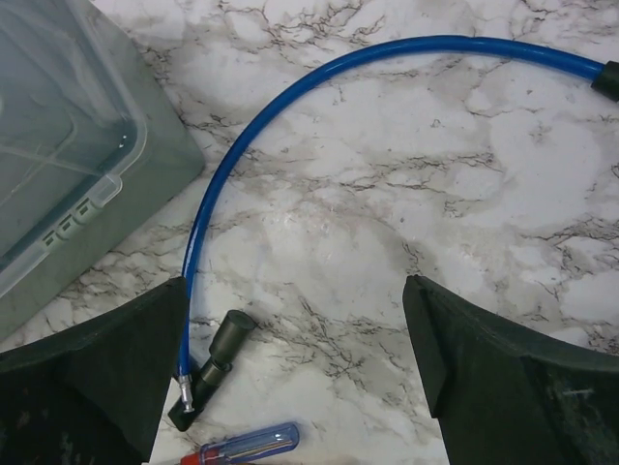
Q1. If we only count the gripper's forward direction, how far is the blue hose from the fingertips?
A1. approximately 19.8 centimetres

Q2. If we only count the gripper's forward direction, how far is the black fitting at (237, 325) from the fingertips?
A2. approximately 7.0 centimetres

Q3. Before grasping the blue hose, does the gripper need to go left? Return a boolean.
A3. false

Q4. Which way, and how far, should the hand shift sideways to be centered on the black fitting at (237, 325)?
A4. left by 5.8 centimetres

